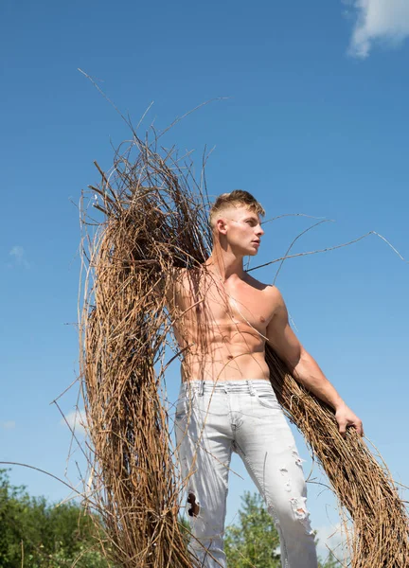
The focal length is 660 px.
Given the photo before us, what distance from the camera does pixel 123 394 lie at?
3.04m

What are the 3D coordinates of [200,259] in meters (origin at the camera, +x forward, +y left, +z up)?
(3.79, 0.02, 0.14)

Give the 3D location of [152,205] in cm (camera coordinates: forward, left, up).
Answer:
(368, 29, 43)

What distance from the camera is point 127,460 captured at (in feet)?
9.77

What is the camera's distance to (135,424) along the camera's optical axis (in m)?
3.03

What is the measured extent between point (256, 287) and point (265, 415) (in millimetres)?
735

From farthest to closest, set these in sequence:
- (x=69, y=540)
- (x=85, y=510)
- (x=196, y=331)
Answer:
1. (x=69, y=540)
2. (x=196, y=331)
3. (x=85, y=510)

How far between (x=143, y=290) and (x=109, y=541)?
1.21m

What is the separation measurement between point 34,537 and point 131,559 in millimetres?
10370

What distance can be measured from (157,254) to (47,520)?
36.1ft

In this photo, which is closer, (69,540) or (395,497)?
(395,497)

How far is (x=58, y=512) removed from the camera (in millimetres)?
13227

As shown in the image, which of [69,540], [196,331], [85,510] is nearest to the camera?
[85,510]

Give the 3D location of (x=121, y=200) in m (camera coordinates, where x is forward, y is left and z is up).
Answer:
(3.61, 0.45, 0.46)

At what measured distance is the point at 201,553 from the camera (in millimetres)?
2949

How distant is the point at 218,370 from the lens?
321 centimetres

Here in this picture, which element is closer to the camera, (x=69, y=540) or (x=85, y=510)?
(x=85, y=510)

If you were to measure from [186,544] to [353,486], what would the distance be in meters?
1.15

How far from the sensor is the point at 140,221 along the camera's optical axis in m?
3.59

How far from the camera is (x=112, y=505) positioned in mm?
2889

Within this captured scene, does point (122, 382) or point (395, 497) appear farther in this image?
point (395, 497)

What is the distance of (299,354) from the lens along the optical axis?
12.4 feet

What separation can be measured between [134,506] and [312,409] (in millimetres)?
1339
